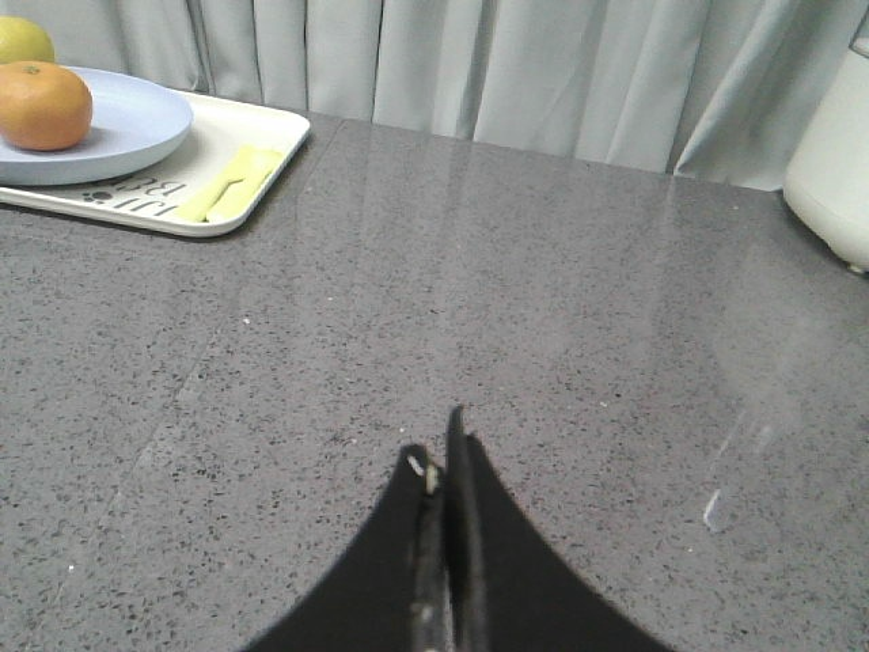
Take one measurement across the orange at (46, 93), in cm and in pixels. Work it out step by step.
Real span ≈ 6.5 cm
Edges: (46, 63), (46, 150)
Span in the image = 150 - 63 = 87 px
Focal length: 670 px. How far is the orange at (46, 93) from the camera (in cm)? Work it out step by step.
Distance from the camera = focal length × real span / span in the image = 670 × 6.5 / 87 = 50.1 cm
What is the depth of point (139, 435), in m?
0.31
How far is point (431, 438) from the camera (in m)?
0.34
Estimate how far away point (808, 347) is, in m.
0.47
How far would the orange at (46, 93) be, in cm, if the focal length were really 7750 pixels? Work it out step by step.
Distance from the camera = focal length × real span / span in the image = 7750 × 6.5 / 87 = 579.0 cm
